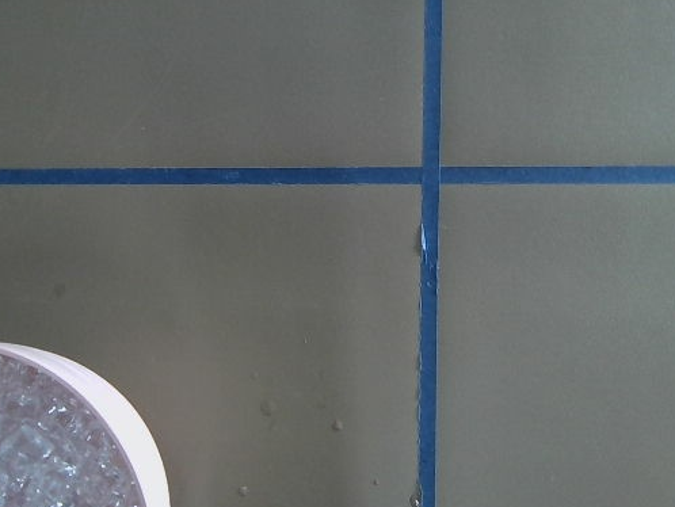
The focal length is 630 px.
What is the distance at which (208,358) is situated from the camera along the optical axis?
38.7 centimetres

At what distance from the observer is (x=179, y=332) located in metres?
0.389

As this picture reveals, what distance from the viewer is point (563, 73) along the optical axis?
1.200 ft

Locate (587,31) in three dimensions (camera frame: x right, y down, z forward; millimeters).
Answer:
(145, -129, 364)

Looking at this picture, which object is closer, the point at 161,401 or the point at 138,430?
the point at 138,430

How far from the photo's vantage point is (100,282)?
394 mm

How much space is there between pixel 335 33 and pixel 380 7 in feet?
0.101

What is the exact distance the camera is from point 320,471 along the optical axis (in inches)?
15.01

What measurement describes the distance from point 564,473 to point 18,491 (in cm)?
30.7

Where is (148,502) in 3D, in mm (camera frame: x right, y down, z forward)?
(-88, 116, 293)

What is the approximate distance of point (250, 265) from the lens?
384 mm

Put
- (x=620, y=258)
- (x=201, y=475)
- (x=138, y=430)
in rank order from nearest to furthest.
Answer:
(x=138, y=430) → (x=620, y=258) → (x=201, y=475)

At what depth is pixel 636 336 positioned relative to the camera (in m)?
0.364

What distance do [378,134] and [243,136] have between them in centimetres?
8.3

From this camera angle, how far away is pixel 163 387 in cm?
39.0

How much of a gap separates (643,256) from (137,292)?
0.303 m

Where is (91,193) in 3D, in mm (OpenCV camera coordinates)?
(-156, -38, 394)

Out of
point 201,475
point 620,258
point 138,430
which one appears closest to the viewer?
point 138,430

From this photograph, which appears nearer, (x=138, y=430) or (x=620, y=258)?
(x=138, y=430)

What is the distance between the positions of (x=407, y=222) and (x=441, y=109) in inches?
2.78

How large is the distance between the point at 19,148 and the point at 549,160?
0.330 m

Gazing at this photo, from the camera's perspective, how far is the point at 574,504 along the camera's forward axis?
367 millimetres
